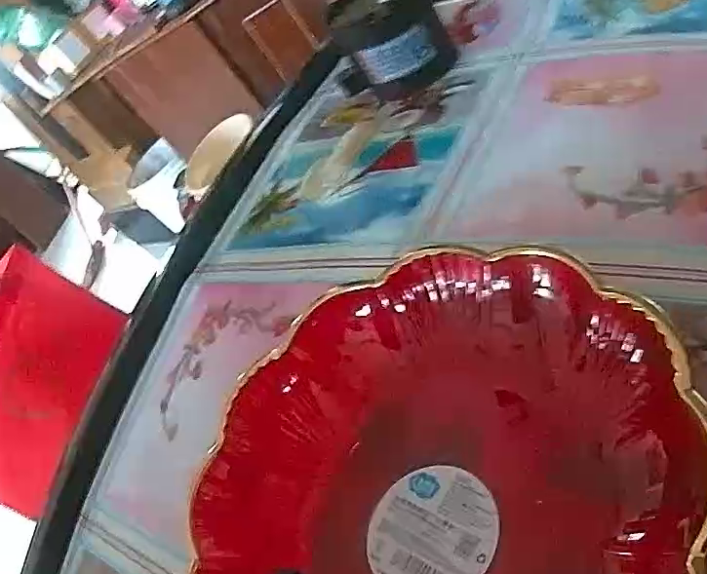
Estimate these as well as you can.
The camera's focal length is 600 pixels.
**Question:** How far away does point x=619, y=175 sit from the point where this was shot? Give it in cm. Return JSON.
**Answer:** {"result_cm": 20.9}

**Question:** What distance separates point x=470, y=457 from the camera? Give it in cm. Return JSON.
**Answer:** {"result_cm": 17.0}

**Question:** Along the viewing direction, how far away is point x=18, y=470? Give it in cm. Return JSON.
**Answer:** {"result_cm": 50.5}

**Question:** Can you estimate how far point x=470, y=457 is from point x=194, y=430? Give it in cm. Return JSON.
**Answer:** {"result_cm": 13.5}

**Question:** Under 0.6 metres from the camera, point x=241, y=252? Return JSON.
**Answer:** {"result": true}

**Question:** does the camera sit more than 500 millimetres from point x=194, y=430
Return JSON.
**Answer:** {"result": false}

